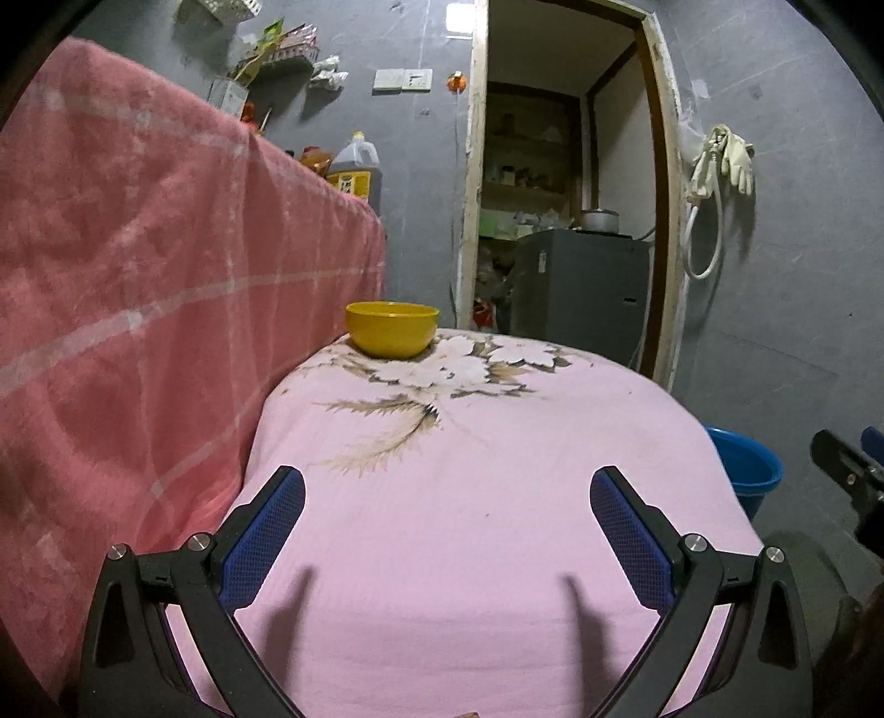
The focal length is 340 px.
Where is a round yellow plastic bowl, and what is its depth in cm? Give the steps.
Location: (393, 329)
Edge pixels: (346, 327), (435, 333)
Span in the image = √((435 - 346)² + (333 - 327)²) = 89 px
Real span ≈ 12.5 cm
Depth = focal length × real span / span in the image = 340 × 12.5 / 89 = 47.8 cm
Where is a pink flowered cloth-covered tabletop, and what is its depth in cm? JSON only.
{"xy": [470, 497], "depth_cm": 18.4}
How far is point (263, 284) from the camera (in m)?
0.274
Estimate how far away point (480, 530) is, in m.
0.157
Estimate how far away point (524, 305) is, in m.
1.539
